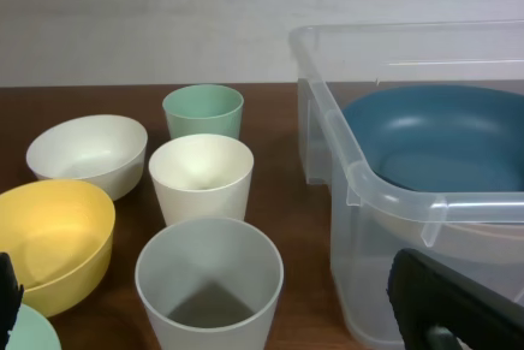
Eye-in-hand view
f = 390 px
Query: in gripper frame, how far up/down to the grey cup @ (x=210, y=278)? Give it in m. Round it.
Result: 0.13 m down
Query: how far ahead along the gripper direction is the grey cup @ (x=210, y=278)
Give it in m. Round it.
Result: about 0.12 m
